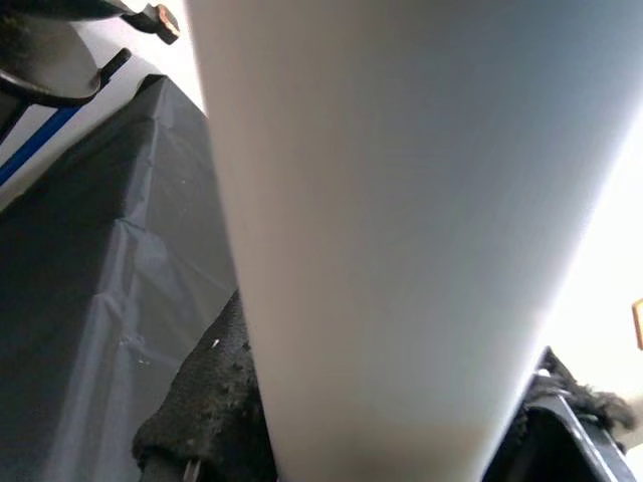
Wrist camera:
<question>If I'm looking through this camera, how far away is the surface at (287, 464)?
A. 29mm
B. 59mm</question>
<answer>B</answer>
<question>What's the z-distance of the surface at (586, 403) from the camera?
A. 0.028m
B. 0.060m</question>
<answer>B</answer>
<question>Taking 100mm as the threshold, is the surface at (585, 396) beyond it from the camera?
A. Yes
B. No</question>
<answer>B</answer>
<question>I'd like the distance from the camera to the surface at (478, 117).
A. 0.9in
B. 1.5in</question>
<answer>B</answer>
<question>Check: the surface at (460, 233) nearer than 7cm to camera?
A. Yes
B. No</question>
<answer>A</answer>
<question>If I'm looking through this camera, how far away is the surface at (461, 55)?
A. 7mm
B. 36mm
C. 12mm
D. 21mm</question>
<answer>B</answer>
